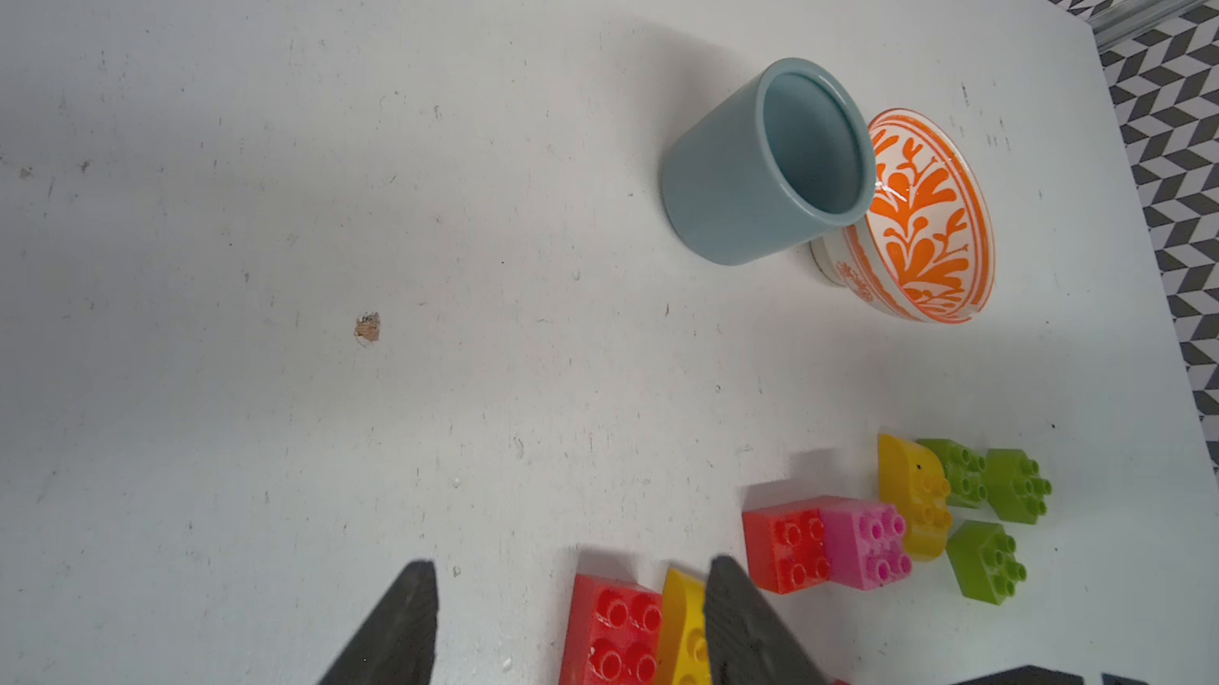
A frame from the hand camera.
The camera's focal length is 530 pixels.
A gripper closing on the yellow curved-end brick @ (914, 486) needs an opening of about 1.5 inches.
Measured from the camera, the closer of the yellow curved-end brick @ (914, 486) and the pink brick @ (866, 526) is the pink brick.
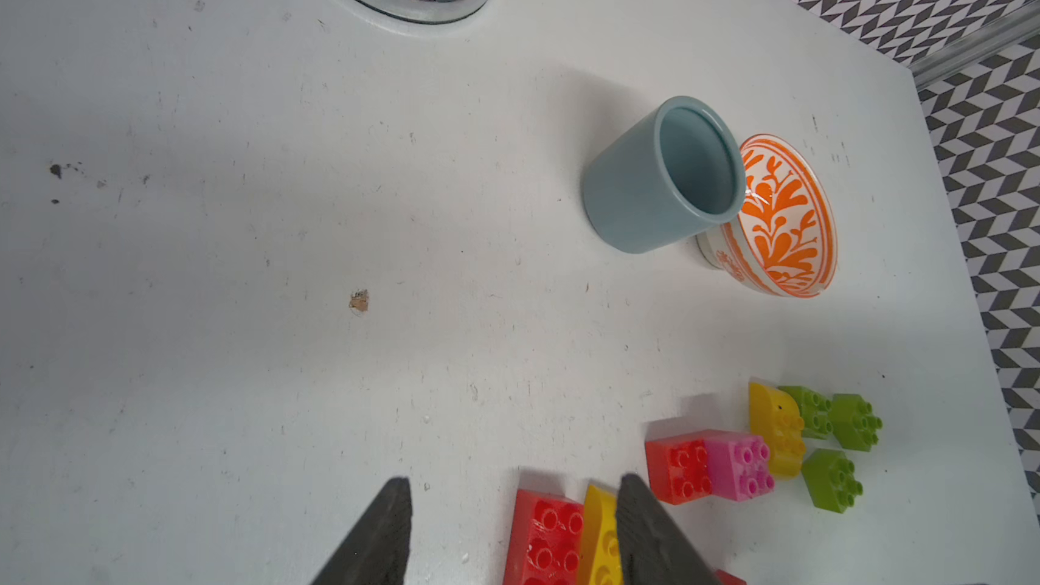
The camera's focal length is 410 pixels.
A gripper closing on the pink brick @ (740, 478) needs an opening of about 1.5 inches.
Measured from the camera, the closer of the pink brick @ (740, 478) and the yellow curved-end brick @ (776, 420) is the pink brick.
